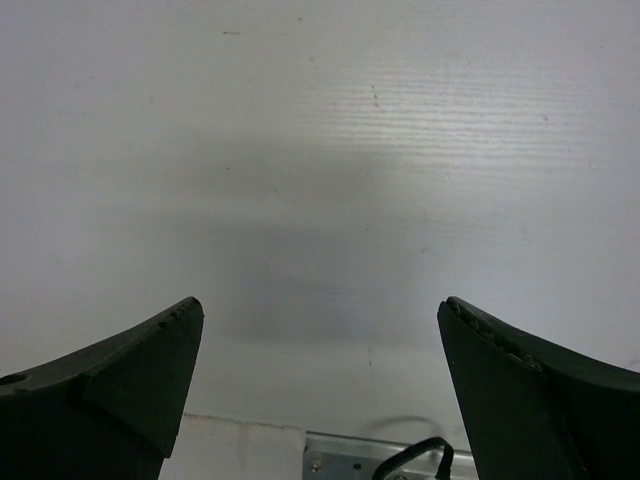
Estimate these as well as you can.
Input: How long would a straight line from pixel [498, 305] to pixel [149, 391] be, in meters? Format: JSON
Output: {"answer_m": 0.220}
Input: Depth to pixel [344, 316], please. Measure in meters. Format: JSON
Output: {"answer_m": 0.267}
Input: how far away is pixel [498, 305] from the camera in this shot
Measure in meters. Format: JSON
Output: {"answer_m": 0.255}
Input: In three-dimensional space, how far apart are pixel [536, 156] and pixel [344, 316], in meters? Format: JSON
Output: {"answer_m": 0.155}
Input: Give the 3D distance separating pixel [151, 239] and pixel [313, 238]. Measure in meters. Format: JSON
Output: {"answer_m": 0.113}
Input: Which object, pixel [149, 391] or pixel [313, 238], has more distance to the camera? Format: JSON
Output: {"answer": "pixel [313, 238]"}
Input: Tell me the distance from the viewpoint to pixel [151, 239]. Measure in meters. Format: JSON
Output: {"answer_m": 0.270}
